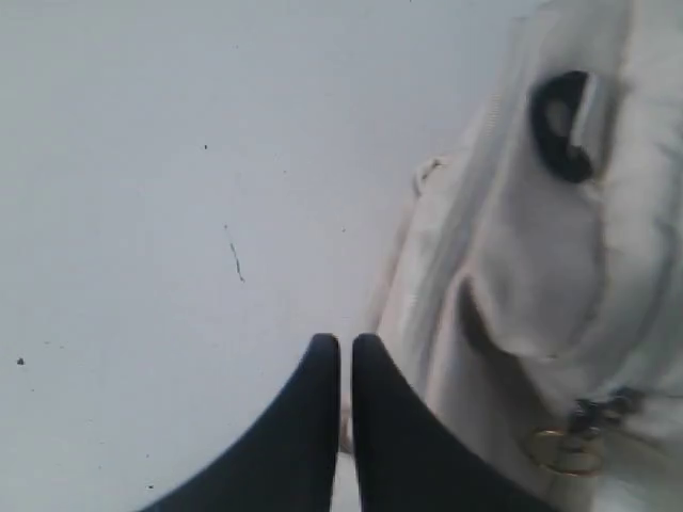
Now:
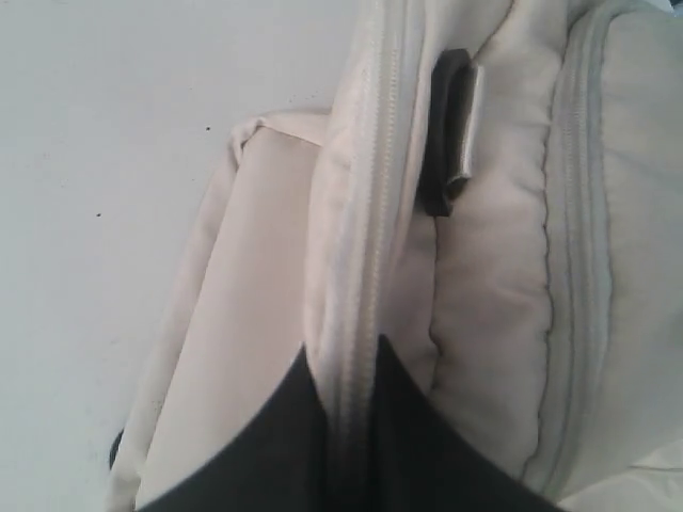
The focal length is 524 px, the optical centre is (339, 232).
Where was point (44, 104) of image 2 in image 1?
[304, 156]
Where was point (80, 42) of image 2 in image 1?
[328, 115]
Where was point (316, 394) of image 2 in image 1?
on the gripper
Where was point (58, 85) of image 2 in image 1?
[313, 144]
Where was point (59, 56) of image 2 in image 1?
[315, 124]
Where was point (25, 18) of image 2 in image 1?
[296, 102]
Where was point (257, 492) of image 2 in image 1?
on the gripper
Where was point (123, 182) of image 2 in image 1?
[350, 207]
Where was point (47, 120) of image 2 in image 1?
[306, 166]
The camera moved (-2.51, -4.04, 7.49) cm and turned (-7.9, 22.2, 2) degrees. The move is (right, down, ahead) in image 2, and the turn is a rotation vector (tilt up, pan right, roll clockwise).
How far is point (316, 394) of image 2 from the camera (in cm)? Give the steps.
In image 1: it moves with the camera, so can't triangulate
Estimated depth ≈ 8.8 cm
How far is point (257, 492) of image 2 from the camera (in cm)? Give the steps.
In image 1: it moves with the camera, so can't triangulate
Estimated depth ≈ 6.2 cm
